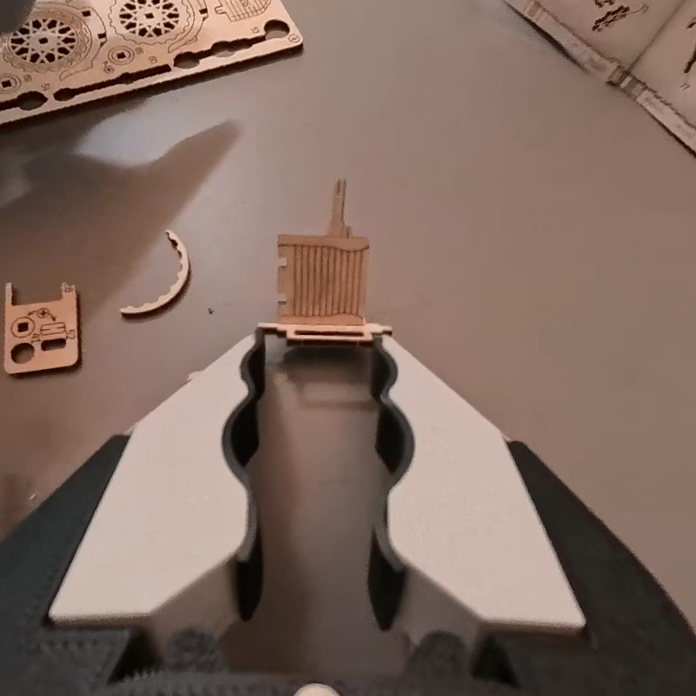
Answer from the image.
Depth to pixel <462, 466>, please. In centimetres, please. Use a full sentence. The distance between the lens and pixel <462, 466> is 8.6 cm.
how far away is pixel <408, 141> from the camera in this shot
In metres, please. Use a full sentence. Pixel <408, 141> appears at a camera distance of 0.206 m.
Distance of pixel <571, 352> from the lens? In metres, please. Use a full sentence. The distance from the camera to pixel <571, 352> is 0.178 m.
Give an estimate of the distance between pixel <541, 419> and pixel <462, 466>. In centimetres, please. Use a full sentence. Measured point to point, pixel <541, 419> and pixel <462, 466> are 9.2 cm apart.
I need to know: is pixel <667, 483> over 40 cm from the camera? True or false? false
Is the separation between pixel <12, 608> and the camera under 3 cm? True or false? false
